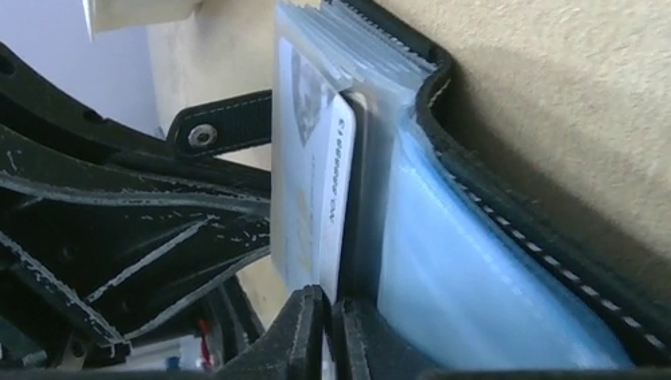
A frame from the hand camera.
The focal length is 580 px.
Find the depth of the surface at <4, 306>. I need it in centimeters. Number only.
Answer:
18.2
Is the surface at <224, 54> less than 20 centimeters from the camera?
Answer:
Nope.
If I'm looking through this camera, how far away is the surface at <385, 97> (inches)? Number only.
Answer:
4.6
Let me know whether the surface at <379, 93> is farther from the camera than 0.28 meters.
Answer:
Nope.
